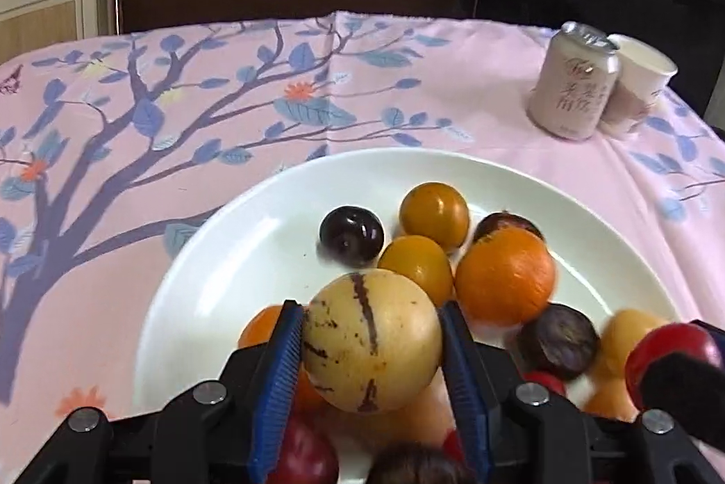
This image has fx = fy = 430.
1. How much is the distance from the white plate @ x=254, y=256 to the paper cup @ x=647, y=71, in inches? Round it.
14
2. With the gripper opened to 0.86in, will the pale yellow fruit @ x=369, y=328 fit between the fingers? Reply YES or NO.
NO
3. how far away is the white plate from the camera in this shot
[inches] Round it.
8
